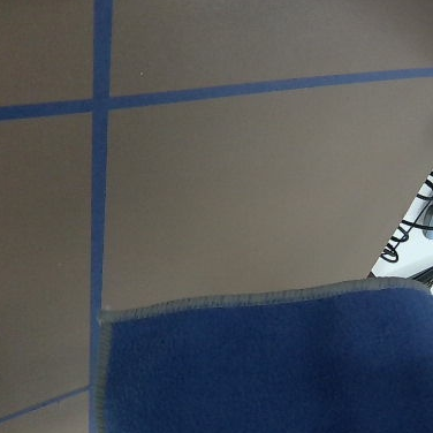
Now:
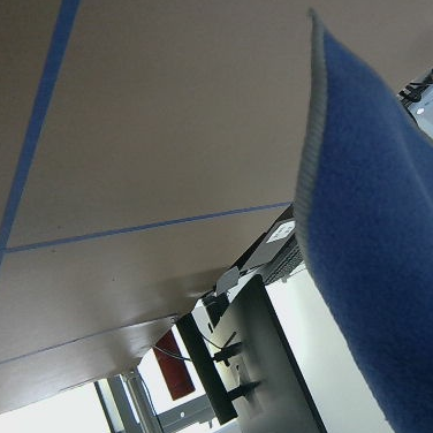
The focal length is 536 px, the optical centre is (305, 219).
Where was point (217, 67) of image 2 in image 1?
[240, 198]
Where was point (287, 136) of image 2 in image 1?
[329, 235]
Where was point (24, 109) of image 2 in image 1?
[85, 269]
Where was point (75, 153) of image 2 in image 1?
[137, 293]
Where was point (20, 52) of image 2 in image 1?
[70, 229]
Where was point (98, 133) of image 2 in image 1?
[152, 273]
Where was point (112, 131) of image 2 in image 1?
[163, 269]
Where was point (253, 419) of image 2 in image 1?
out of view
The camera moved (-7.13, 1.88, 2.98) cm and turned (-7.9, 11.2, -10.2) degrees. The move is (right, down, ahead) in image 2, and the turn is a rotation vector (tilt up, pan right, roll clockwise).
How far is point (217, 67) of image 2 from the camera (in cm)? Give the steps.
Same point in image 1: (240, 198)
Lens distortion: small
Without the rotation = (240, 198) rotated by (7.9, -11.2, 10.2) degrees = (140, 99)
Disparity in x = 140 − 217 = -77 px
Pixels from centre = 140 − 305 = -165 px
Depth = (focal length × move right − pixels from centre × move ahead) ÷ disparity = (536 × (-7.13) − (-165) × 2.98) ÷ (-77) = (-3821.68 − (-491.7)) ÷ (-77) = -3329.98 ÷ (-77) = 43.2 cm
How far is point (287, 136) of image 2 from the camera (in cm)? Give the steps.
Same point in image 1: (329, 235)
Lens distortion: small
Without the rotation = (329, 235) rotated by (7.9, -11.2, 10.2) degrees = (227, 155)
Disparity in x = 227 − 287 = -60 px
Pixels from centre = 227 − 305 = -78 px
Depth = (focal length × move right − pixels from centre × move ahead) ÷ disparity = (536 × (-7.13) − (-78) × 2.98) ÷ (-60) = (-3821.68 − (-232.44)) ÷ (-60) = -3589.24 ÷ (-60) = 59.8 cm
